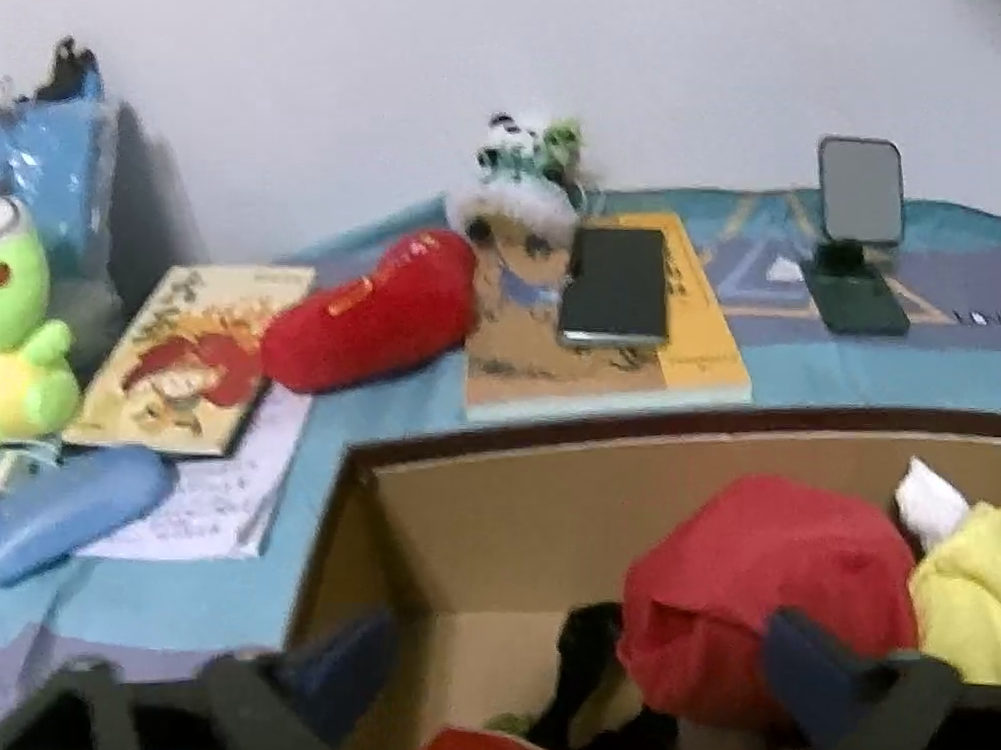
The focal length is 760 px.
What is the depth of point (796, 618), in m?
0.126
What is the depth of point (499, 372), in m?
0.467
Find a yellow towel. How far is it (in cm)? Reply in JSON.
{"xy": [971, 589], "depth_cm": 23.1}
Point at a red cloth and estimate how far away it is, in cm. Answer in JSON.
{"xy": [768, 544], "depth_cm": 24.1}
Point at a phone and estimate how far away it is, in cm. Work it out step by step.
Position in the image: (611, 306)
Endpoints: (564, 286), (665, 286)
Size in pixels = 665 - 564 = 101 px
Real size ≈ 7.2 cm
Depth = focal length × real size / size in pixels = 760 × 7.2 / 101 = 54.2 cm
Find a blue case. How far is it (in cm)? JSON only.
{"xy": [77, 502], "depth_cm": 37.6}
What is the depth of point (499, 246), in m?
0.577
